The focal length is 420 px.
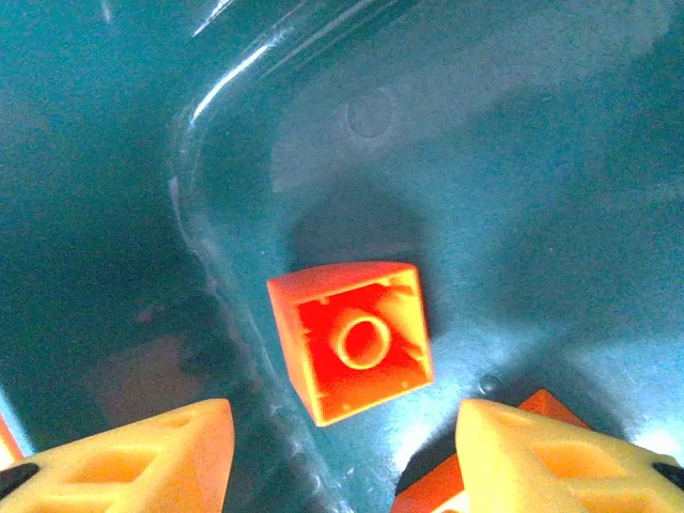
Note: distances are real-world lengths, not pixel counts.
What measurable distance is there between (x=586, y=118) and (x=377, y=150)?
4.6 cm

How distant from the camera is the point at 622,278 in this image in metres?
0.092

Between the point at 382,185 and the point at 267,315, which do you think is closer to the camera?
the point at 382,185

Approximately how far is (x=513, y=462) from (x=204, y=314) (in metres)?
0.094

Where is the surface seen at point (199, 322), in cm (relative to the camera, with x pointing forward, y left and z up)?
(12.6, 4.3, -1.8)

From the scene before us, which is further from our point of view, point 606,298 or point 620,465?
point 606,298

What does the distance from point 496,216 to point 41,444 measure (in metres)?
0.114

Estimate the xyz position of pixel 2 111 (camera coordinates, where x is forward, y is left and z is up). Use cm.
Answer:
(8.4, 6.9, 3.0)

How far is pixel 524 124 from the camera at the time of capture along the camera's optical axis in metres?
0.091

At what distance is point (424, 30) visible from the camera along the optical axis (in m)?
0.092

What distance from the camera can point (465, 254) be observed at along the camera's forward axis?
0.105 meters

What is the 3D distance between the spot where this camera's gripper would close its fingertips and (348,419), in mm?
42

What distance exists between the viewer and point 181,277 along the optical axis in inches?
5.01

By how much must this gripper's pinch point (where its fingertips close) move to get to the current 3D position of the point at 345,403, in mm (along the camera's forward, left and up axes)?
(5, 0, 2)

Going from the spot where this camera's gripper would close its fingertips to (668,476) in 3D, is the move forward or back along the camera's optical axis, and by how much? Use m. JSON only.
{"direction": "back", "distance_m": 0.033}

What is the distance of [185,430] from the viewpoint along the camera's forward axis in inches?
2.96

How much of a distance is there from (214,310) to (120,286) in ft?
0.093

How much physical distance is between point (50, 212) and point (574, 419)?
0.136m

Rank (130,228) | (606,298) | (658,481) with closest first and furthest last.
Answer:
(658,481)
(606,298)
(130,228)

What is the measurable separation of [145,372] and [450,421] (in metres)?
0.085

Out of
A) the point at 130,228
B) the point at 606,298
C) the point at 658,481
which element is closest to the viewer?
the point at 658,481

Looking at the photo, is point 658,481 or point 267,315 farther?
point 267,315

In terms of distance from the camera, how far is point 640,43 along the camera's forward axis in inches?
3.15

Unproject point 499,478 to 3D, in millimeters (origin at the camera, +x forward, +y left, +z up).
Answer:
(71, -27, -37)

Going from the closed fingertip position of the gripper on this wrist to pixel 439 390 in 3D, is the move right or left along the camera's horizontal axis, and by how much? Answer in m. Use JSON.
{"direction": "right", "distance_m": 0.027}

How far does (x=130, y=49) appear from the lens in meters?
0.090

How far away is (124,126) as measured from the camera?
104mm
